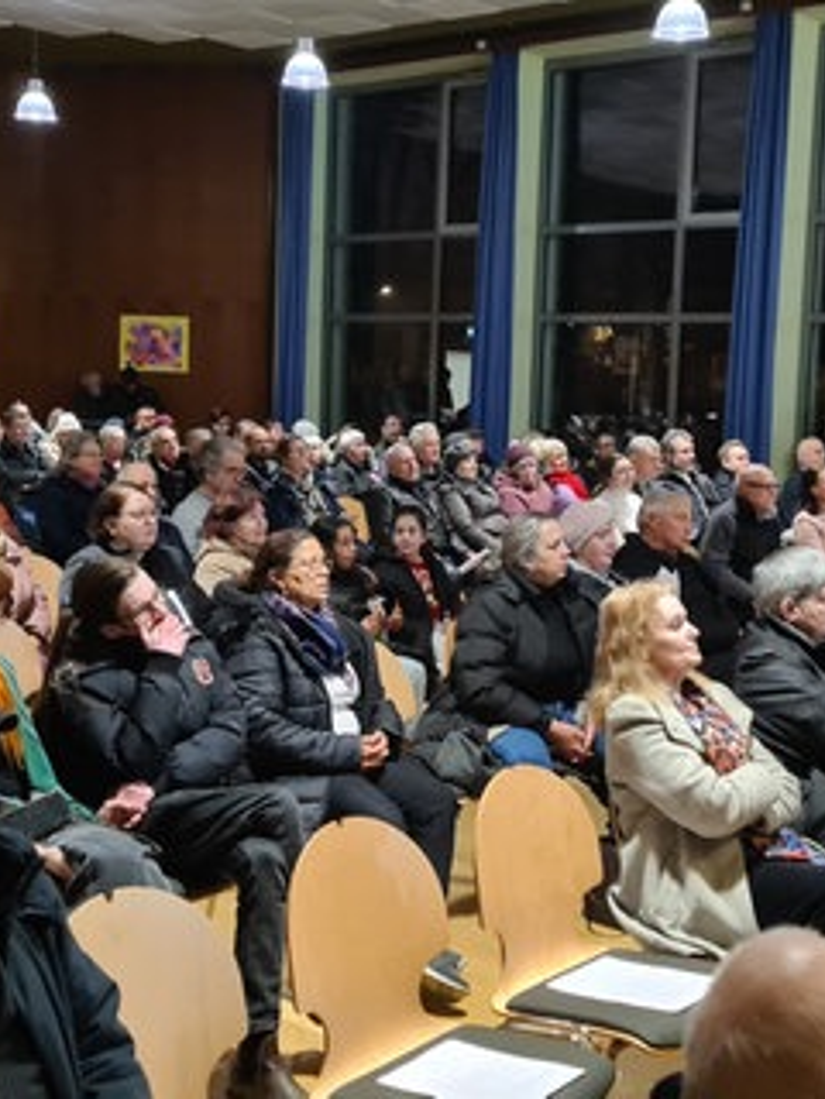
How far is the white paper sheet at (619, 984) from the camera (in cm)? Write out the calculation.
Endpoints: (565, 971), (704, 995)
Actual span ≈ 27.8 cm
Span in pixels = √((704 − 565)² + (995 − 971)²) = 141 px
Focal length ≈ 1500 px
Depth = focal length × actual span ÷ span in pixels = 1500 × 27.8 ÷ 141 = 295.7 cm
